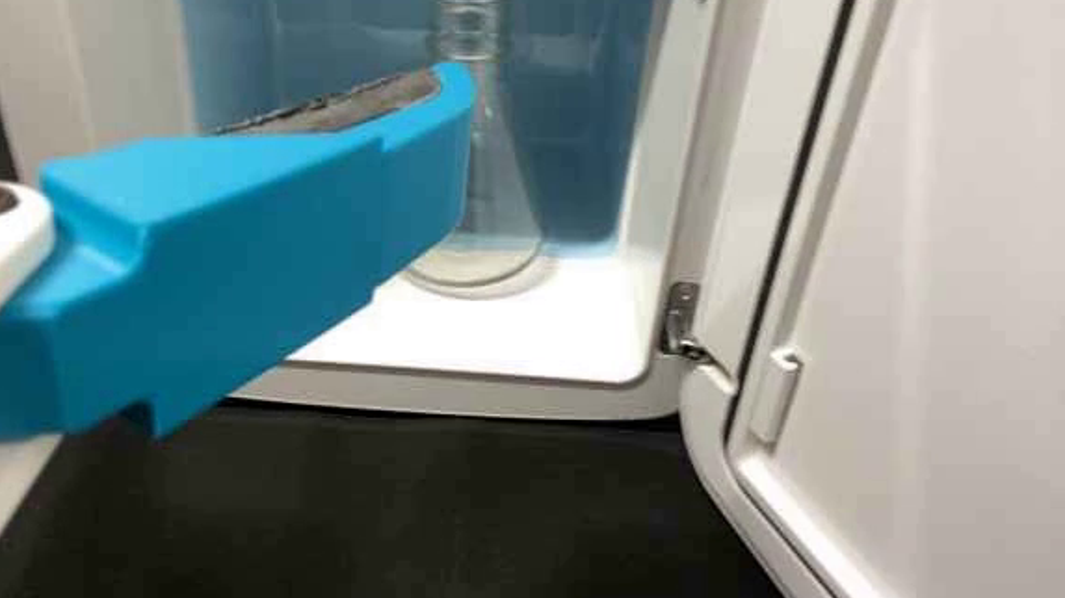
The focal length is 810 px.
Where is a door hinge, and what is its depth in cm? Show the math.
Pixel: (679, 340)
Edge pixels: (687, 283), (687, 359)
Apparent size = 359 - 283 = 76 px
Actual size ~ 2.8 cm
Distance from the camera = focal length * actual size / apparent size = 810 * 2.8 / 76 = 29.8 cm
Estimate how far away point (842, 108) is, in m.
0.218
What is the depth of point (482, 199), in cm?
36.5
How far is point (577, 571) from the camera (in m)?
0.286
